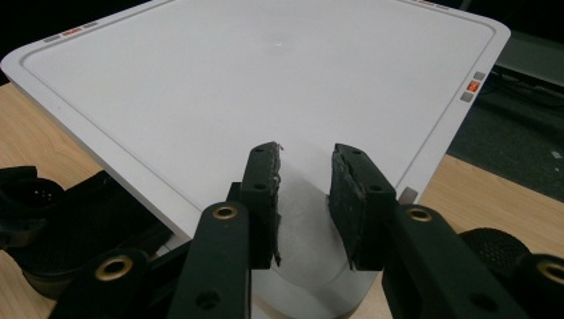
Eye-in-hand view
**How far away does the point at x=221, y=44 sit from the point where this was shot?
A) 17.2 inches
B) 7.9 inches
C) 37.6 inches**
B) 7.9 inches

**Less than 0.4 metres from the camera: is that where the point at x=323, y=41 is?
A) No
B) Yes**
B) Yes

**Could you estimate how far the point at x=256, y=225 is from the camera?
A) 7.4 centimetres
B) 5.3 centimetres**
A) 7.4 centimetres

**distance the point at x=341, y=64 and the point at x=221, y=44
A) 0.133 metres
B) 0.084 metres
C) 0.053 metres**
B) 0.084 metres

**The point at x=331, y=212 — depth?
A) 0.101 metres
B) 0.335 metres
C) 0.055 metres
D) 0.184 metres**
A) 0.101 metres

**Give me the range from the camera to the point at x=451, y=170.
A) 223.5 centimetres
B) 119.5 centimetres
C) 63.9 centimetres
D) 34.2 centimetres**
D) 34.2 centimetres

